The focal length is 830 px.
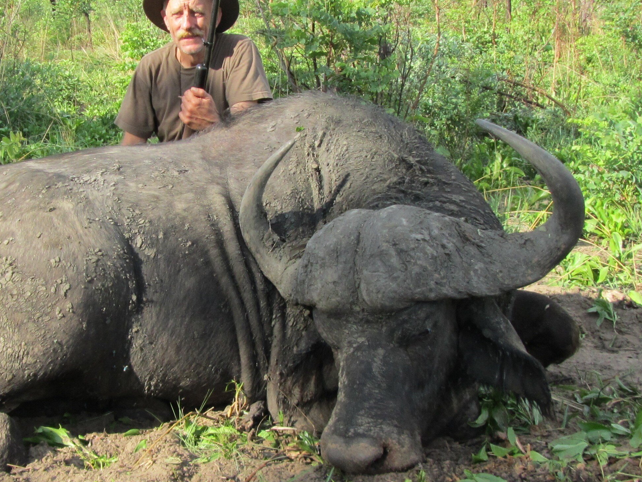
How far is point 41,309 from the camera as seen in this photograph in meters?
3.26

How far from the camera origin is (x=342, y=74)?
7.17 meters

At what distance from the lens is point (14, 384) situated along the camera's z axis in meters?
3.25

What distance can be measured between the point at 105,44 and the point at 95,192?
1553cm

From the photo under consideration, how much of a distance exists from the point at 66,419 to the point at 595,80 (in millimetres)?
7524

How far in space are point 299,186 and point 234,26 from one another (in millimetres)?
7665

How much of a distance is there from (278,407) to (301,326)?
362mm

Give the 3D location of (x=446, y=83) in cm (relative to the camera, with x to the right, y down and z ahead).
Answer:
(109, -140, 751)

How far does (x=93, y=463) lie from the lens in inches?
128

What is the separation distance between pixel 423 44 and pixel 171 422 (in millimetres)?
5026

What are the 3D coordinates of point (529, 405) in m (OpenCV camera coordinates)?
(0.82, 0.66, 3.45)

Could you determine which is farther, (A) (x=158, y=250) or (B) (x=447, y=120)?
(B) (x=447, y=120)

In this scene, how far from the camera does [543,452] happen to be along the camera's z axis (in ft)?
10.4

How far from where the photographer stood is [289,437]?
11.5ft

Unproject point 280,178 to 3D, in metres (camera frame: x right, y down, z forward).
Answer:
(-0.19, -0.29, 3.79)

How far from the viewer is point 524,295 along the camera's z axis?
12.9 ft

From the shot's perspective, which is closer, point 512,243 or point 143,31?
point 512,243

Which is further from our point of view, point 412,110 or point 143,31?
point 143,31

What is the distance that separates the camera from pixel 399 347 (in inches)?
125

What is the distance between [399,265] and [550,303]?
1.12 metres

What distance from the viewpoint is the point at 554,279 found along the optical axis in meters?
5.53

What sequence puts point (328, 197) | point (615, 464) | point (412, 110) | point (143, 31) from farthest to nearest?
point (143, 31) → point (412, 110) → point (328, 197) → point (615, 464)

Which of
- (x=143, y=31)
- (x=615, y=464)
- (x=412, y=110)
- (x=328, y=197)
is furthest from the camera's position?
(x=143, y=31)
